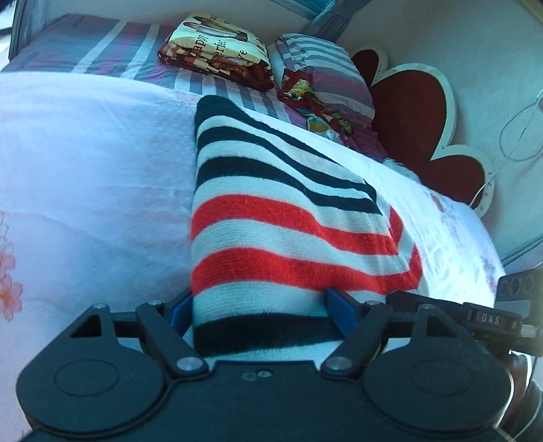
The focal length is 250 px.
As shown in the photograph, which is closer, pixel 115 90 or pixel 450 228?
pixel 115 90

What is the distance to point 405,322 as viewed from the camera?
0.081 m

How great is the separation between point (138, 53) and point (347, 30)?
1358mm

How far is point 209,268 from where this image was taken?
11.4 centimetres

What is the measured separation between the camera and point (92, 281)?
0.375ft

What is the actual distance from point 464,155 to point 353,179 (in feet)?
3.734

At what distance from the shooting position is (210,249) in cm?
11.9

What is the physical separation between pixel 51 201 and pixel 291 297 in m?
0.160

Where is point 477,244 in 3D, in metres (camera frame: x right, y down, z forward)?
(0.654, 0.044, 0.575)

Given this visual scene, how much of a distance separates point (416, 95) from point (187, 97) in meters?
1.398

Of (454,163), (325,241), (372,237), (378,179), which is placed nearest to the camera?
(325,241)

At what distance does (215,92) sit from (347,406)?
952 mm

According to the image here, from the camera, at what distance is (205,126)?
0.606 feet

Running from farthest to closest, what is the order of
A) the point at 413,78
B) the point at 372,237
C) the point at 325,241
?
1. the point at 413,78
2. the point at 372,237
3. the point at 325,241

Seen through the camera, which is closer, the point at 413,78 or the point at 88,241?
the point at 88,241

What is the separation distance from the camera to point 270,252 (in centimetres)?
12.4

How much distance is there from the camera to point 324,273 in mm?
138

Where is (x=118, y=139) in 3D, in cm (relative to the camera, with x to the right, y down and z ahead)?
(-11.9, -7.3, 16.8)

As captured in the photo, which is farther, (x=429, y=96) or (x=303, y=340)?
(x=429, y=96)

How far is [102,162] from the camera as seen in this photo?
152mm

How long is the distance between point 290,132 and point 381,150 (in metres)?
1.151

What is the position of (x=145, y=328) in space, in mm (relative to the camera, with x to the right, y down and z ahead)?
(-43, 35, 77)

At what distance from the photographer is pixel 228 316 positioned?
104 mm
